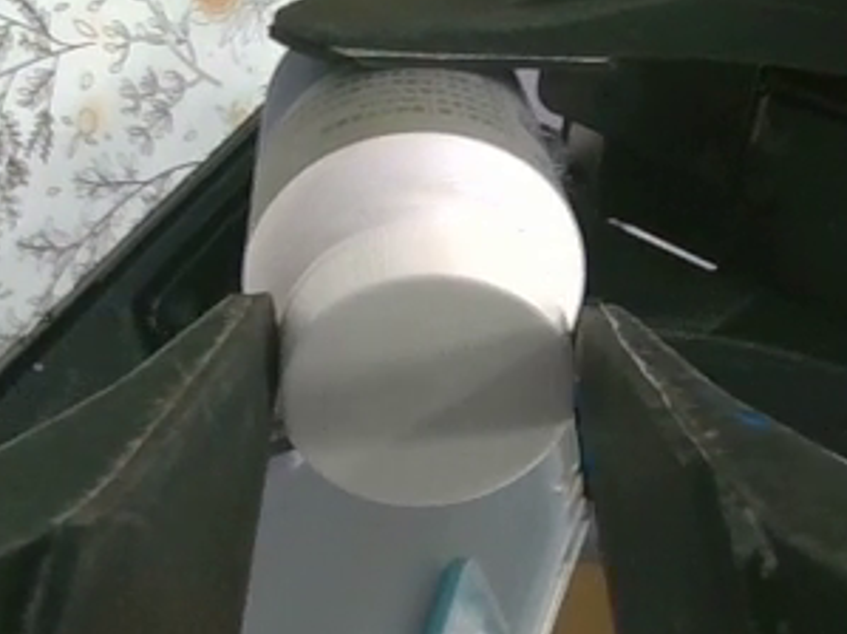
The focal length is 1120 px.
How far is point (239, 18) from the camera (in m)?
0.46
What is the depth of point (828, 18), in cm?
17.6
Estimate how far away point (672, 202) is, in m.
0.23
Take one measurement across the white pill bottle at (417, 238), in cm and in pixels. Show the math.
Actual span ≈ 6.4 cm
Edge pixels: (391, 501), (435, 70)
Span in pixels = sqrt((435 - 391)^2 + (501 - 70)^2) = 433 px
